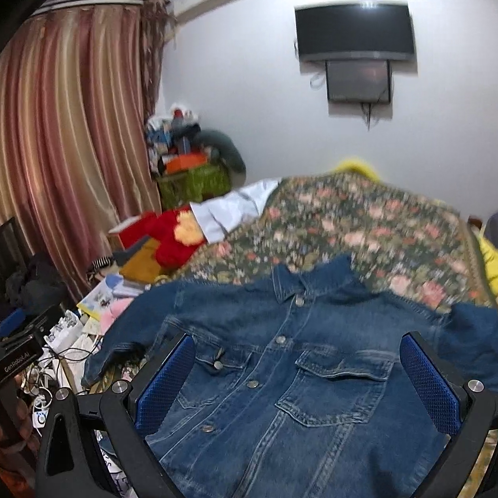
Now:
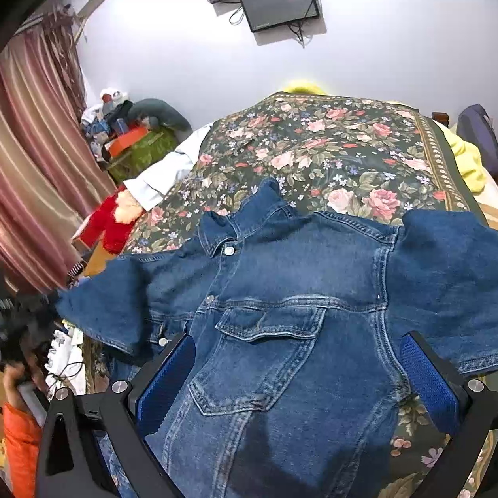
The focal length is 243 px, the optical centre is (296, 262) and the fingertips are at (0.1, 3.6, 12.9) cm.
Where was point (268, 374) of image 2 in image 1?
[357, 400]
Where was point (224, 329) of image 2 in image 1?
[305, 365]
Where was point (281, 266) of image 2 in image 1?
[351, 326]
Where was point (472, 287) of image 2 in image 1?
[492, 357]
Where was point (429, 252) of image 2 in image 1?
[466, 332]
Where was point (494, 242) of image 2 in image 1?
out of view
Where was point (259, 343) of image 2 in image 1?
[338, 380]
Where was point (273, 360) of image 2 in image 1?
[354, 392]
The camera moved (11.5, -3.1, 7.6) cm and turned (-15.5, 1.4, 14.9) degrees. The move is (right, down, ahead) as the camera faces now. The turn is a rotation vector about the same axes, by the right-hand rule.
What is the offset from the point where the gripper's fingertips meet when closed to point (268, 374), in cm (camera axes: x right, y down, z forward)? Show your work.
Match in image 1: (357, 400)
Lens distortion: too large to triangulate
Estimated depth ≈ 19.3 cm
Right of the camera ≈ -2.4 cm
Down from the camera ≈ 9.7 cm
From the fingertips = (right, down, depth) - fingertips = (-2.4, 9.7, 19.3) - (0.1, 3.6, 12.9) = (-2.5, 6.1, 6.4) cm
Would the fingertips close on that exact spot? no
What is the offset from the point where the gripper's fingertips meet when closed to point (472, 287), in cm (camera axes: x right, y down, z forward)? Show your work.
Match in image 1: (492, 357)
Lens distortion: too large to triangulate
Estimated depth ≈ 18.4 cm
Right of the camera ≈ 16.6 cm
Down from the camera ≈ 2.3 cm
From the fingertips = (right, down, depth) - fingertips = (16.6, 2.3, 18.4) - (0.1, 3.6, 12.9) = (16.5, -1.3, 5.5) cm
Would the fingertips close on that exact spot? no
